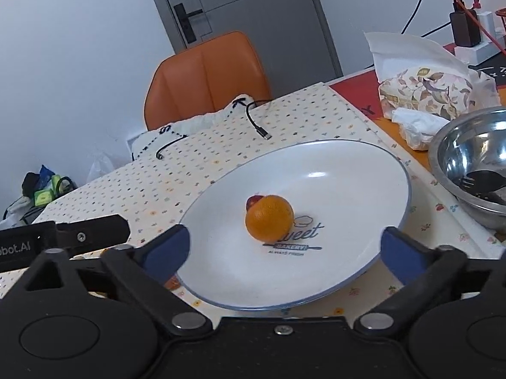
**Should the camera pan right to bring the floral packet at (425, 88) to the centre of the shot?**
Yes.

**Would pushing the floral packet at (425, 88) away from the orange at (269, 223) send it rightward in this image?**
Yes.

